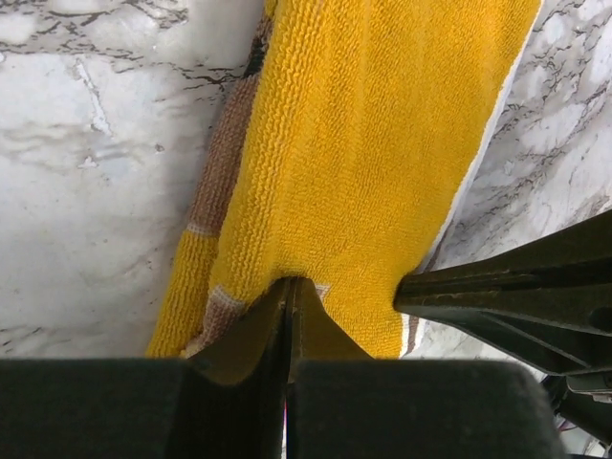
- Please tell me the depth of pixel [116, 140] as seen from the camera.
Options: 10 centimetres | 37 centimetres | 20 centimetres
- 10 centimetres
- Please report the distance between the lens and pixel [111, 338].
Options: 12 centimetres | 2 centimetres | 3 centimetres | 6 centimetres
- 12 centimetres
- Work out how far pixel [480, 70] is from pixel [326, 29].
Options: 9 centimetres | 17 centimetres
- 9 centimetres
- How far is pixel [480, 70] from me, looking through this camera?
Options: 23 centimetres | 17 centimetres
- 17 centimetres
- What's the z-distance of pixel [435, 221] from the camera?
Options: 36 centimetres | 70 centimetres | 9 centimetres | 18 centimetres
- 18 centimetres
